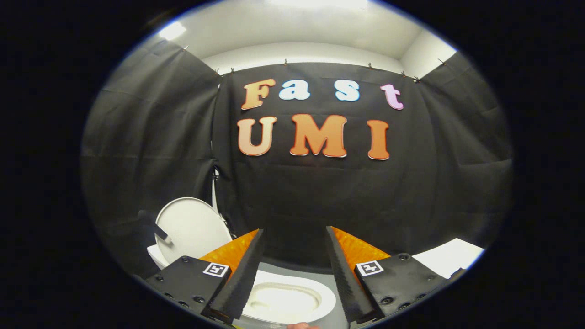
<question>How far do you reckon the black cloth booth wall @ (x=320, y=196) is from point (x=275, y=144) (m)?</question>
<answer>0.571</answer>
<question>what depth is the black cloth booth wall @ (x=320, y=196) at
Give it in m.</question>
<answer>1.072</answer>
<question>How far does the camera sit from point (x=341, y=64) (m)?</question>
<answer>0.967</answer>
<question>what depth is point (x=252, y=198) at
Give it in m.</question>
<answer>1.220</answer>
